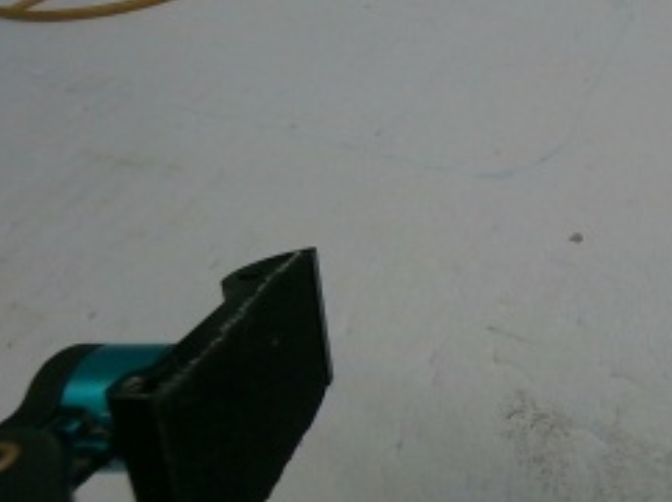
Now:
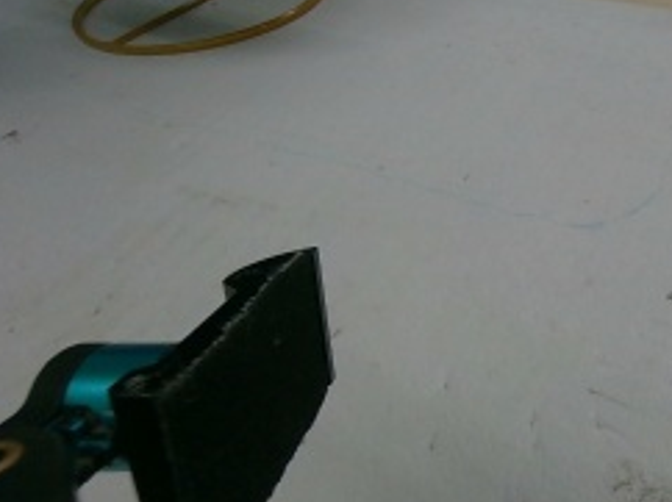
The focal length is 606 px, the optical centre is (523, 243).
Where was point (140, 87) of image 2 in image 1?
[42, 53]
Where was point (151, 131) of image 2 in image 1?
[53, 97]
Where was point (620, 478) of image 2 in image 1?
[514, 406]
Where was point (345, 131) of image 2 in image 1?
[258, 92]
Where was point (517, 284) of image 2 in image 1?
[424, 232]
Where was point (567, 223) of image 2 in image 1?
[477, 173]
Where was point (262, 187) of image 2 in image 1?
[169, 148]
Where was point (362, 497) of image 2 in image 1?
hidden
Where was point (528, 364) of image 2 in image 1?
[431, 306]
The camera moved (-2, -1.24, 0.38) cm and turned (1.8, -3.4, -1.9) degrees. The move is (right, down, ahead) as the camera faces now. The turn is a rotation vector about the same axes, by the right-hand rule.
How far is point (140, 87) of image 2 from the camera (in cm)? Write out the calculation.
Match in image 1: (42, 53)
Lens distortion: small
Without the rotation = (42, 53) rotated by (-1.8, 3.4, 1.9) degrees = (108, 67)
Disparity in x = 108 - 140 = -32 px
Pixels from centre = 108 - 523 = -415 px
Depth = (focal length × move right - pixels from centre × move ahead) / disparity = (606 × (-2) - (-415) × 0.38) / (-32) = (-1212 - (-157.7)) / (-32) = -1054.3 / (-32) = 32.9 cm
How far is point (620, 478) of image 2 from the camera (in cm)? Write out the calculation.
Match in image 1: (514, 406)
Lens distortion: small
Without the rotation = (514, 406) rotated by (-1.8, 3.4, 1.9) degrees = (544, 427)
Disparity in x = 544 - 620 = -76 px
Pixels from centre = 544 - 523 = 21 px
Depth = (focal length × move right - pixels from centre × move ahead) / disparity = (606 × (-2) - 21 × 0.38) / (-76) = (-1212 - 7.98) / (-76) = -1219.98 / (-76) = 16.1 cm
